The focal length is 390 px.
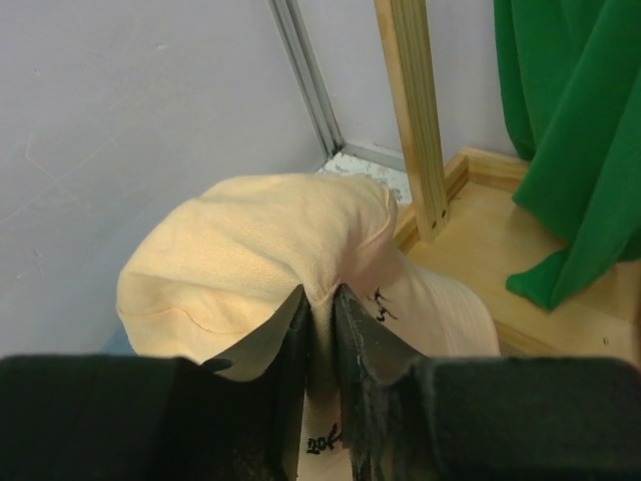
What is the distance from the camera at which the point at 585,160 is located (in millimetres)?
244

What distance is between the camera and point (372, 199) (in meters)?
0.170

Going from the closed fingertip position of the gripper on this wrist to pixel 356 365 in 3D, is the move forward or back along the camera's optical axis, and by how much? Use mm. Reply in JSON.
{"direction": "back", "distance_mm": 70}

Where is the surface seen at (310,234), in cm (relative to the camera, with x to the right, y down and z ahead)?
(-0.5, -0.4, 14.6)

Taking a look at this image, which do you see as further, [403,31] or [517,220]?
[517,220]

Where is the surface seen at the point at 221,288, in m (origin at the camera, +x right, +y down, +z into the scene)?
(-0.042, 0.018, 0.163)

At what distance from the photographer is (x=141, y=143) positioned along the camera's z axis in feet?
1.694

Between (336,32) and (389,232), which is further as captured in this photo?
(336,32)

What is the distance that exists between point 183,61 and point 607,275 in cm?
56.3

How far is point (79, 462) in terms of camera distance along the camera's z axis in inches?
1.15

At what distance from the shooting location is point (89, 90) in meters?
0.454

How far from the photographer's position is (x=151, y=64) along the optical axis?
0.489 meters

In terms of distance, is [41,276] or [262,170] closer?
[41,276]

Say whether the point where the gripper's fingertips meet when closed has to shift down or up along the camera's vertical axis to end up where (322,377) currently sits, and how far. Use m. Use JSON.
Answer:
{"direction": "down", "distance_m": 0.026}

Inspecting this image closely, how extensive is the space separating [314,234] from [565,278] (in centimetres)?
27.6

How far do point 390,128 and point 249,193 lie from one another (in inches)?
19.57

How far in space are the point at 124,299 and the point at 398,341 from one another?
140mm

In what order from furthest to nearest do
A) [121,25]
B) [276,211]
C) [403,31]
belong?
[121,25] → [403,31] → [276,211]

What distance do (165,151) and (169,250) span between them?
42.4cm

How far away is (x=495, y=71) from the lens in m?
0.434

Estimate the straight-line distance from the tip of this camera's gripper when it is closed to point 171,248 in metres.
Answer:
0.071

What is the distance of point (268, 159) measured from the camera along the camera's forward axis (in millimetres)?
668

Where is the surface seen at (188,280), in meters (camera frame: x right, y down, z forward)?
(-0.057, 0.015, 0.164)

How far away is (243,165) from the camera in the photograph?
63.9 cm

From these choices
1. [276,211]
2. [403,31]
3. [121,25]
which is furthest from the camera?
[121,25]

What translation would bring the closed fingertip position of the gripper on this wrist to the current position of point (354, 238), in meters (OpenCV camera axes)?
(0.012, -0.021, 0.005)
